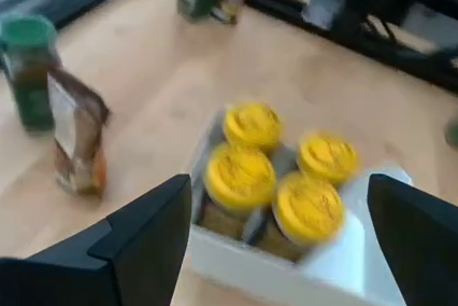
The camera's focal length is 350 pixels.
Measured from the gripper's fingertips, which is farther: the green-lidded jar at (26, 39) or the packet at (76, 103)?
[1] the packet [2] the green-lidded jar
2
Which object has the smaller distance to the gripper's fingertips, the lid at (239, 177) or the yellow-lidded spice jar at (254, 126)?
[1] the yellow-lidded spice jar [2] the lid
2
